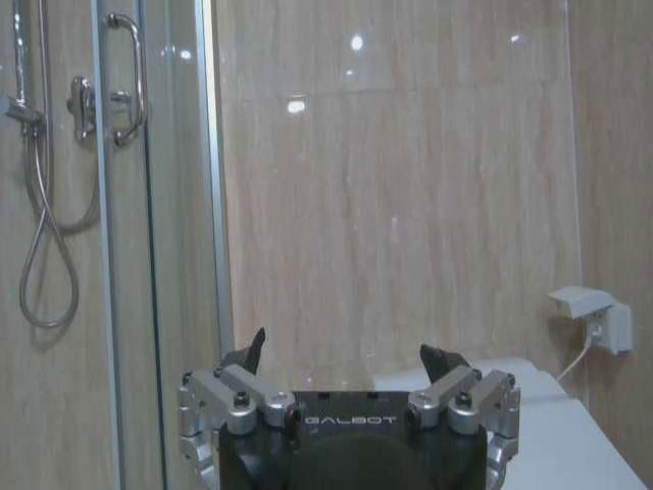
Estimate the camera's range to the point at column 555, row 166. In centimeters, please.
100.1cm.

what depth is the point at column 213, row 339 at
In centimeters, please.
86.3cm.

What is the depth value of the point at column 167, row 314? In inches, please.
23.7in.

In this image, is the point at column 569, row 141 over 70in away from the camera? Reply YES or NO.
NO.

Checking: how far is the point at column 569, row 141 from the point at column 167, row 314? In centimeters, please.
116.2cm.

